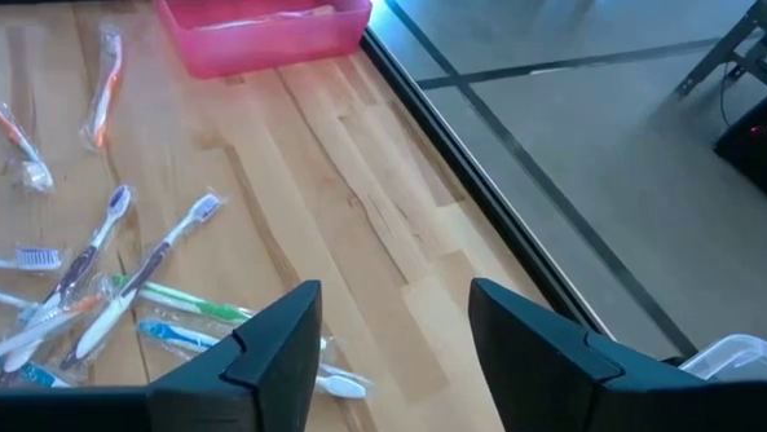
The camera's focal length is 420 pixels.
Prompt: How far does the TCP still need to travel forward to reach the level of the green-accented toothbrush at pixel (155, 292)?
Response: 0.208 meters

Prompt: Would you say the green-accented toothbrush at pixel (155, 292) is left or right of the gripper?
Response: Left

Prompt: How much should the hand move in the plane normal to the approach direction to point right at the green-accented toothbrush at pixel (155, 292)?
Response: Left: 0.183 meters and down: 0.114 meters

